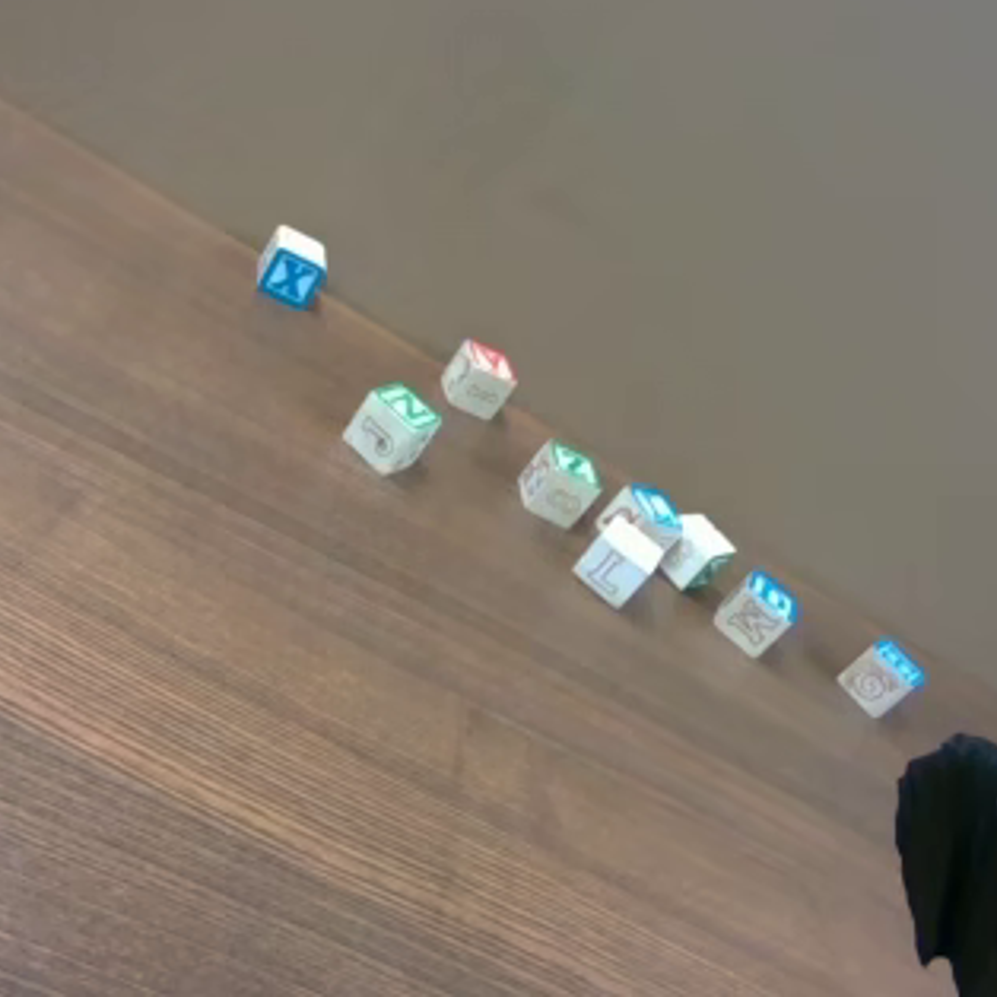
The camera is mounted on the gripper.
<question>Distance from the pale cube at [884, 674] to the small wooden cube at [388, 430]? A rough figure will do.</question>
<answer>About 13 in</answer>
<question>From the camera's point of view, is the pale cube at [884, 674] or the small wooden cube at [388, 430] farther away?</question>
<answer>The pale cube</answer>
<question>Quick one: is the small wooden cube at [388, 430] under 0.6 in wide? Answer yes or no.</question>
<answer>No</answer>
